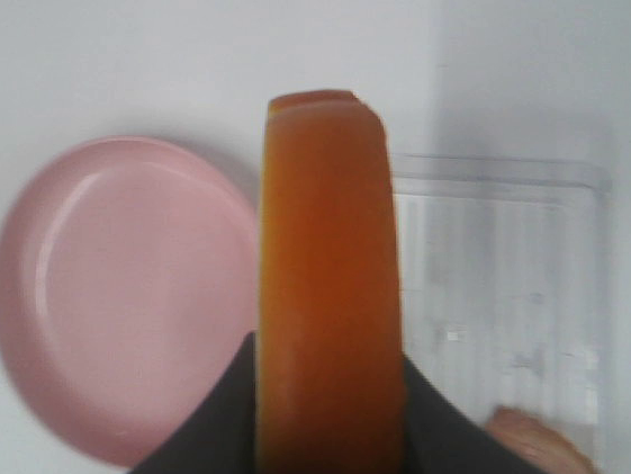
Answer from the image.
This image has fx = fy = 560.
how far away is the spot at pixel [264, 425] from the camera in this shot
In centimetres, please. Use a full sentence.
From the viewpoint of this photo, the spot at pixel [264, 425] is 7.4 cm away.

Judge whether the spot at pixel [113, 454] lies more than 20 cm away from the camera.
Yes

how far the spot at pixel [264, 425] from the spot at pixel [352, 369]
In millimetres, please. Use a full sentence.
Measured point to point, the spot at pixel [264, 425] and the spot at pixel [352, 369] are 14 mm apart.

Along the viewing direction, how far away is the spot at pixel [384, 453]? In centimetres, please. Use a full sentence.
The spot at pixel [384, 453] has a depth from the camera of 7.4 cm.

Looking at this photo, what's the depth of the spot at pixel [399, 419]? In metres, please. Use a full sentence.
The z-distance from the camera to the spot at pixel [399, 419] is 0.082 m.

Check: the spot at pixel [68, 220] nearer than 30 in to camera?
Yes

